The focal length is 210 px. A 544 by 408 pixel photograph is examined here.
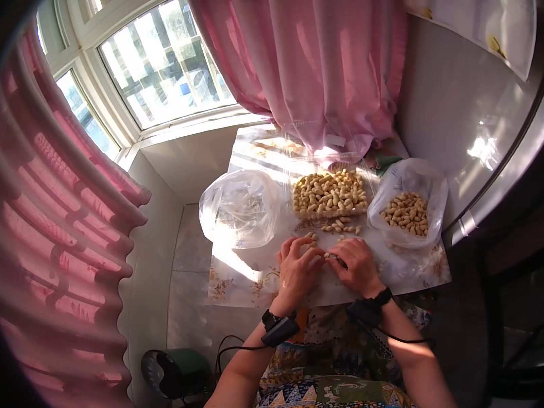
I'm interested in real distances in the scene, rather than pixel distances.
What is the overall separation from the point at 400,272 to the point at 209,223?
46.8 cm

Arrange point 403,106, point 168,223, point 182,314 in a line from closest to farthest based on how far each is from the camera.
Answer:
point 403,106
point 182,314
point 168,223

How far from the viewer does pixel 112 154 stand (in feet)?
2.788

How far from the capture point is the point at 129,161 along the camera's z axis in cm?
85.5

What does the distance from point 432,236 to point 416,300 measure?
169mm

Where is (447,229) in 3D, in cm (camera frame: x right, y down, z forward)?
(44.3, 6.9, 38.5)

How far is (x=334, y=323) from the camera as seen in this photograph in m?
0.435

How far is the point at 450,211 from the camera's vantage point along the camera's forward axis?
1.236 ft

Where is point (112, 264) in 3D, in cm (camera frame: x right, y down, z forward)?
(-62.5, 23.4, 60.3)

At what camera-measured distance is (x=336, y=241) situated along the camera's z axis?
462mm

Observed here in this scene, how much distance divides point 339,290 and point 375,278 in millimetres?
82

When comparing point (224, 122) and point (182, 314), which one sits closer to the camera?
point (224, 122)

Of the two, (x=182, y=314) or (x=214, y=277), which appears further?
(x=182, y=314)

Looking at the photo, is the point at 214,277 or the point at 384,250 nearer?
the point at 384,250

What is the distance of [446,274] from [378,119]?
533 mm

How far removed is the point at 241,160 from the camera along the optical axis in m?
0.666

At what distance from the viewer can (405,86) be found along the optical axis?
521mm

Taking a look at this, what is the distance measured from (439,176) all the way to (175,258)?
1297 mm

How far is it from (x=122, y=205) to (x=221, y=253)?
536 millimetres

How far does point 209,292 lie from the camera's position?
45.7cm

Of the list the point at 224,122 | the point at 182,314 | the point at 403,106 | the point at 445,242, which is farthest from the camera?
the point at 182,314

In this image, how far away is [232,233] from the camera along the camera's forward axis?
0.531 m

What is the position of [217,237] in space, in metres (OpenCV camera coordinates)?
(-0.143, 0.087, 0.530)
